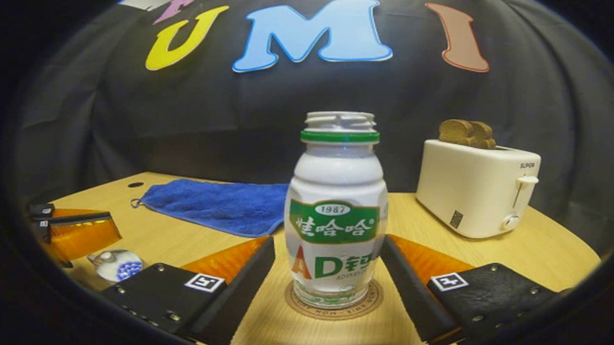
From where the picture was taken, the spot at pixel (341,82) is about 37.7 cm away.
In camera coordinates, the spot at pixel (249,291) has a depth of 8.7 cm.
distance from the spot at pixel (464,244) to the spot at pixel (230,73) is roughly 63.6 cm
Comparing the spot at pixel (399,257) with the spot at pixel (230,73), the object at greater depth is the spot at pixel (230,73).
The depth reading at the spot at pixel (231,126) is 46.4 cm.
